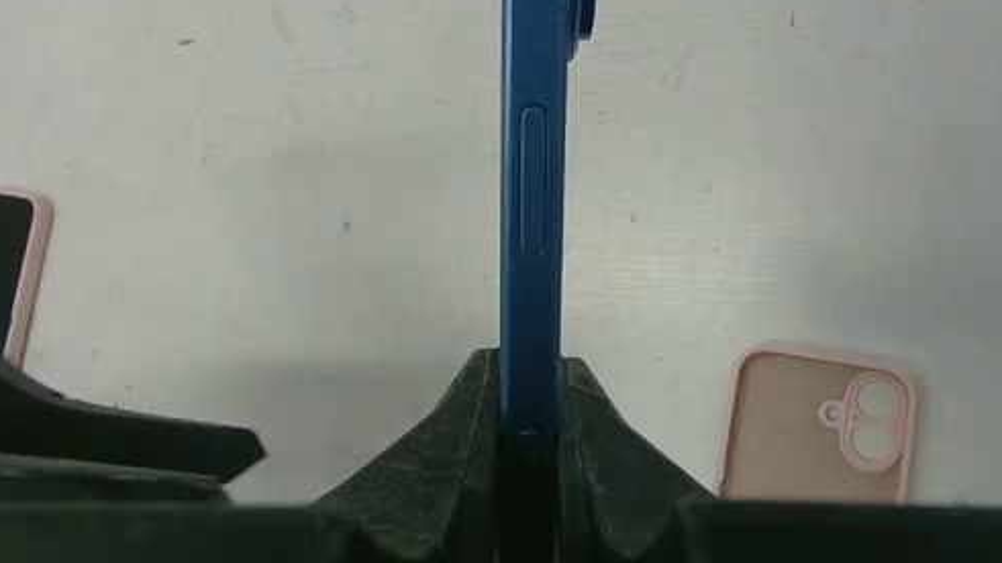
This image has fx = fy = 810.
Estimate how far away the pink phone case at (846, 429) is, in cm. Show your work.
True span ≈ 7.4 cm
Endpoints: (729, 418), (912, 436)
Span in the image = √((912 − 729)² + (436 − 418)²) = 184 px
Distance = focal length × true span / span in the image = 810 × 7.4 / 184 = 32.6 cm
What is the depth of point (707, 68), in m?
0.376
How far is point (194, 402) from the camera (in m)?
0.470
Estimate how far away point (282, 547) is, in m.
0.033
